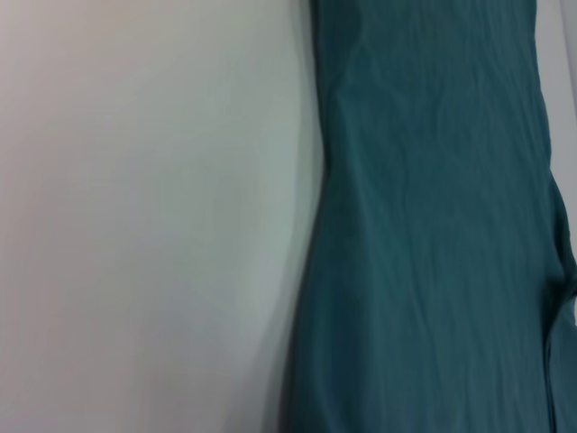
Can you tell me whether the surface at (514, 152) or the surface at (223, 16) is closer to the camera?
a) the surface at (514, 152) b) the surface at (223, 16)
b)
Determine whether the shirt at (433, 225) is located at a distance greater than 50 cm from the camera.
a) Yes b) No
b)
is the surface at (125, 56) behind the surface at (437, 119) depth-wise
a) No b) Yes
a)
How far is it from the surface at (437, 119) over to the shirt at (433, 225)?
a) 34.7 cm b) 17.4 cm c) 8.7 cm
c)
I want to know how far the surface at (125, 56) is from the surface at (511, 114).
a) 11.1 cm b) 49.2 cm c) 103.3 cm d) 23.4 cm
b)
